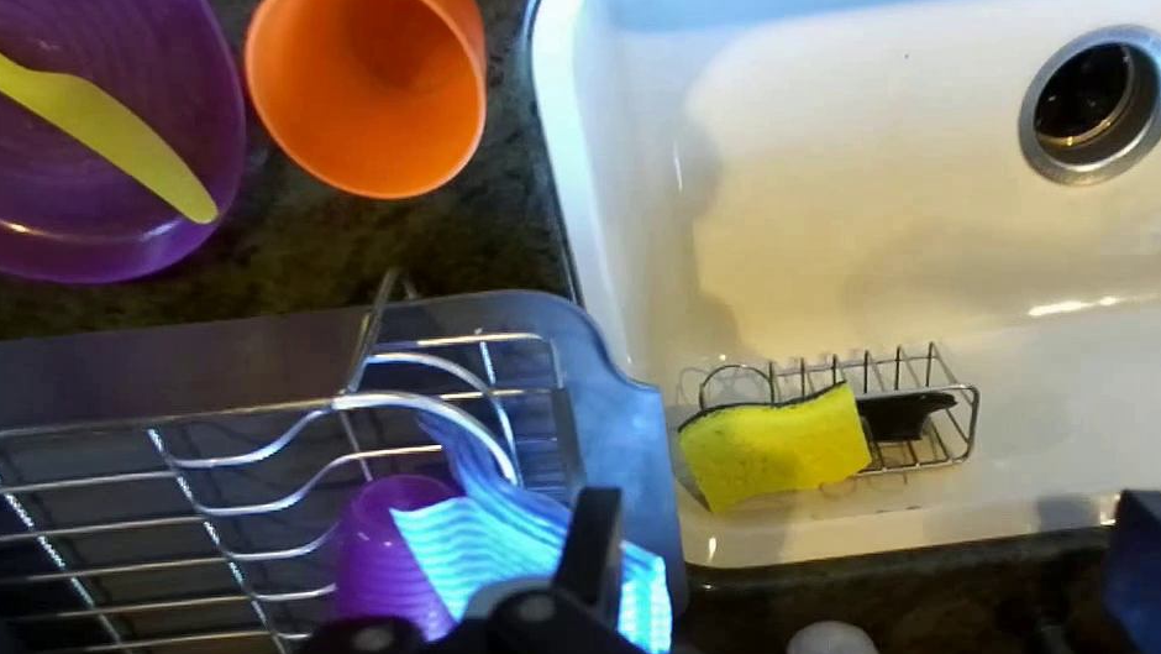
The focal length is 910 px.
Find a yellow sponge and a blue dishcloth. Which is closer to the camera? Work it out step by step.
Yellow sponge: at (760, 449), depth ≈ 59.1 cm
Blue dishcloth: at (484, 538), depth ≈ 40.0 cm
Compare the depths: 40.0 < 59.1
Answer: blue dishcloth
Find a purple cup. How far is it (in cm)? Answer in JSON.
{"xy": [381, 581], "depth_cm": 41.0}
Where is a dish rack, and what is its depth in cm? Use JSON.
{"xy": [134, 507], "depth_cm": 46.3}
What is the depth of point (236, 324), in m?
0.38
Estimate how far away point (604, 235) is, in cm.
47.8
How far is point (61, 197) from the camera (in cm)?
39.8
